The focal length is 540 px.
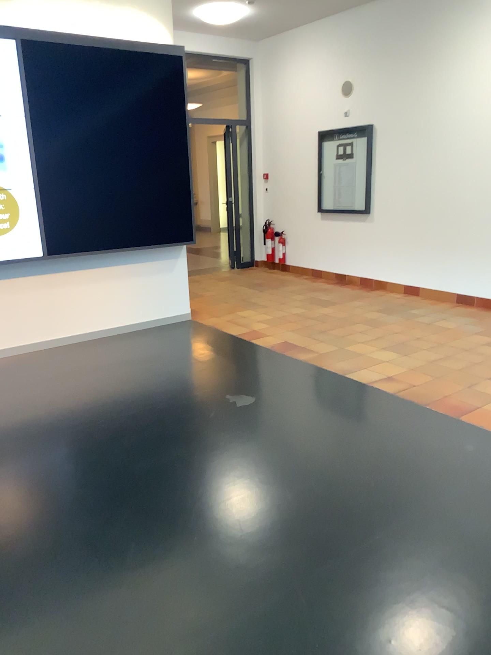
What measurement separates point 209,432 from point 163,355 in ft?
4.87

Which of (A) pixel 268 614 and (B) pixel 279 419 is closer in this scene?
(A) pixel 268 614

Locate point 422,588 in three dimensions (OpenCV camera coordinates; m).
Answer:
(0.67, 1.01, 2.04)

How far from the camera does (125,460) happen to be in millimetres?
3027

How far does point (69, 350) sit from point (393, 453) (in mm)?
3100

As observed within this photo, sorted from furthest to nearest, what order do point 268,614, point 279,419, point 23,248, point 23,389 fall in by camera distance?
point 23,248, point 23,389, point 279,419, point 268,614

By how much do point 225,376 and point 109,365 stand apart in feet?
3.27

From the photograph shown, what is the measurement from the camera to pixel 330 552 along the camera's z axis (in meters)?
2.25

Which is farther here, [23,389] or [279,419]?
[23,389]

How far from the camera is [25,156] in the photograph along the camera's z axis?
4633 millimetres

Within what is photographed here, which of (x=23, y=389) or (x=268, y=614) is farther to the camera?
(x=23, y=389)

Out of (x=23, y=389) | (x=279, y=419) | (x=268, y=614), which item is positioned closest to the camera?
(x=268, y=614)

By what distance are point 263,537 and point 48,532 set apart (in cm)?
96

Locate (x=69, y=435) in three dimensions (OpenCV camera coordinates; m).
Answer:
(-1.08, 0.71, 3.35)

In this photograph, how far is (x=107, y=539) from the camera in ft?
7.77

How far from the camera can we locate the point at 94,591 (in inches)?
81.7

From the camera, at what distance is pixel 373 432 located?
129 inches

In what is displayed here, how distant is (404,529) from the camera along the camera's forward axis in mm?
2385

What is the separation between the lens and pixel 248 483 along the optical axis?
9.10 feet

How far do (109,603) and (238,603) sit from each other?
473 mm

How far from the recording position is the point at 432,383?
4.00 meters

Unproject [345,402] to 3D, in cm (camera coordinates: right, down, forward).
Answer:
(69, 56, 372)

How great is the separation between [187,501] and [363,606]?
0.99 metres
